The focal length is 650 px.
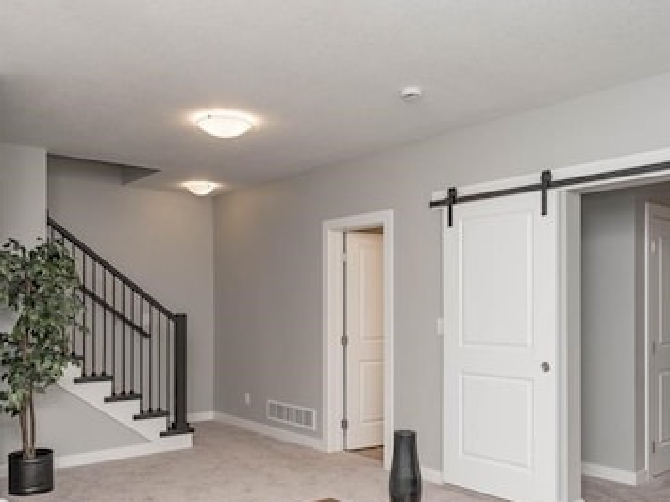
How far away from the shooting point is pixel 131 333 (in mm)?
6576

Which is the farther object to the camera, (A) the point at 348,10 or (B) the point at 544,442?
(B) the point at 544,442

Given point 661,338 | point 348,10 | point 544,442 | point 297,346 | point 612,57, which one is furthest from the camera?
point 297,346

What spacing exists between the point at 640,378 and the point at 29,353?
4.45 m

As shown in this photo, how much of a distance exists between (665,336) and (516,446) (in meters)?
1.85

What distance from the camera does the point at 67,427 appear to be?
5.21 m

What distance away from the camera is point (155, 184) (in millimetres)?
6722

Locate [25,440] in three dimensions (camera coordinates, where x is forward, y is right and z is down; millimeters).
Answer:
(4510, -2200, 1350)

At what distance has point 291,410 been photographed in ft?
20.4

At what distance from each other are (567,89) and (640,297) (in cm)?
194

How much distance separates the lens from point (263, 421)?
21.6 ft

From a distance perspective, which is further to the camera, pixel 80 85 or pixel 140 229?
pixel 140 229

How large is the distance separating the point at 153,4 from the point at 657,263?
13.7 feet

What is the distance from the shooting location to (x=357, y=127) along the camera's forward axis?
465 centimetres

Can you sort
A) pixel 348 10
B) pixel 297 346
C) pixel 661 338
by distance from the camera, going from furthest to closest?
pixel 297 346 → pixel 661 338 → pixel 348 10

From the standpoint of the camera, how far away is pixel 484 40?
3162mm

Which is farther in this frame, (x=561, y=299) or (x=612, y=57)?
(x=561, y=299)

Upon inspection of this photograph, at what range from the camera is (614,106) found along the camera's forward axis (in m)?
3.81

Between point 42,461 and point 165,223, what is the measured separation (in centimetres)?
323

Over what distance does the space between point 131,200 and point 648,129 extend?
5.12 metres

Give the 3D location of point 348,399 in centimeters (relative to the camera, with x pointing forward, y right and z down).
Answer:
(590, 12, 137)

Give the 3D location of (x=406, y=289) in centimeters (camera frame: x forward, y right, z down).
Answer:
(510, 56, 31)

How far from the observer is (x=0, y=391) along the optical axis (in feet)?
14.5
